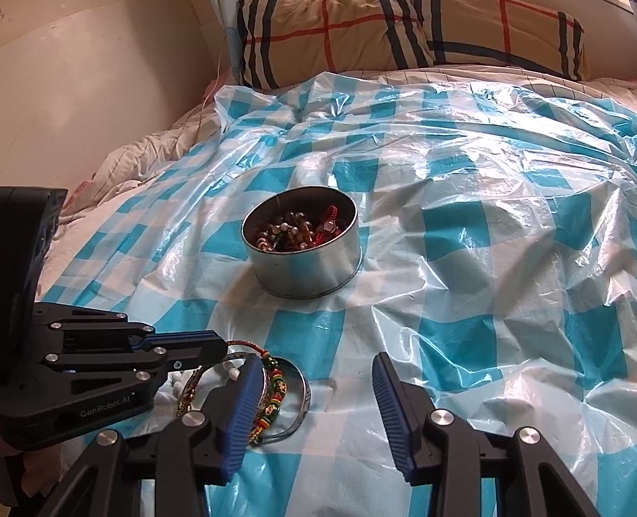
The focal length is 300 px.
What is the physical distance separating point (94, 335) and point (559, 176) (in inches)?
17.02

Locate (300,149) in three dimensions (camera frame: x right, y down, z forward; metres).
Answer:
(-0.027, -0.169, 0.445)

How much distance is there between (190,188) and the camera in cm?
43.3

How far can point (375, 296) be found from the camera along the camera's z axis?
0.21 metres

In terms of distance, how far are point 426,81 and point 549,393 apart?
0.76 meters

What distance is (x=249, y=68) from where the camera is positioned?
0.88 metres

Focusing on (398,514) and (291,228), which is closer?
(398,514)

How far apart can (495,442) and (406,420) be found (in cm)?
3.0

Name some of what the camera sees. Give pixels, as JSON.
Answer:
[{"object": "plaid pillow", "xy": [414, 30]}]

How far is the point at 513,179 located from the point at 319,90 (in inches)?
22.46

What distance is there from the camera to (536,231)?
17.4 cm

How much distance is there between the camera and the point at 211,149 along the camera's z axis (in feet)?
1.91

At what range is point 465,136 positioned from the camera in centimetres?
34.2

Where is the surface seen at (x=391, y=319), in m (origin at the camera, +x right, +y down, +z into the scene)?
(0.048, 0.040, 0.192)

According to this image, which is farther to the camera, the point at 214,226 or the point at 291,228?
the point at 214,226

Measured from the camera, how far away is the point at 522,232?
0.592 ft

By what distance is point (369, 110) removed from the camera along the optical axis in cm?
57.2

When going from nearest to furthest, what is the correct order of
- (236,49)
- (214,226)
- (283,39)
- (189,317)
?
(189,317) < (214,226) < (283,39) < (236,49)
